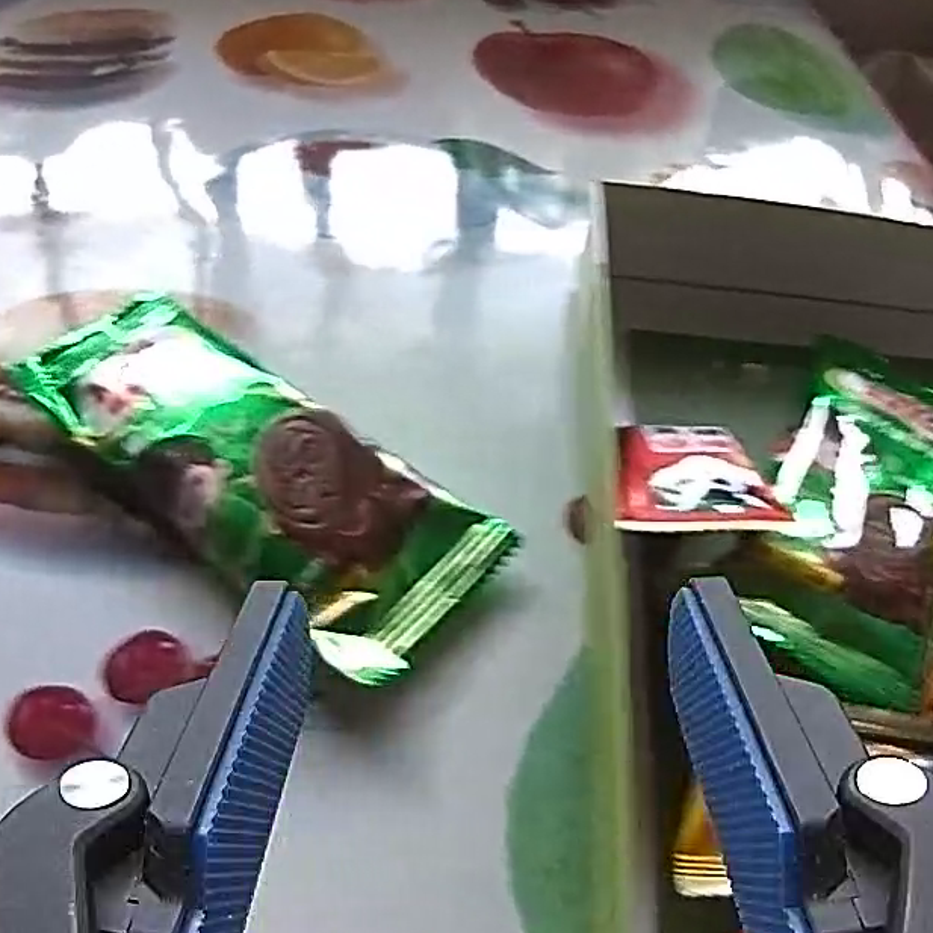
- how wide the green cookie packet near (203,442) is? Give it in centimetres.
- Around 4.6 centimetres across.
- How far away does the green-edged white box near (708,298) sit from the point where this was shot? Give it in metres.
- The camera is 0.280 metres from the green-edged white box near (708,298).
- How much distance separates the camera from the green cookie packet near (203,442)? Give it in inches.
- The camera is 8.3 inches from the green cookie packet near (203,442).
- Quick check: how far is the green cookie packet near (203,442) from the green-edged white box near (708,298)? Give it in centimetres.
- roughly 15.6 centimetres
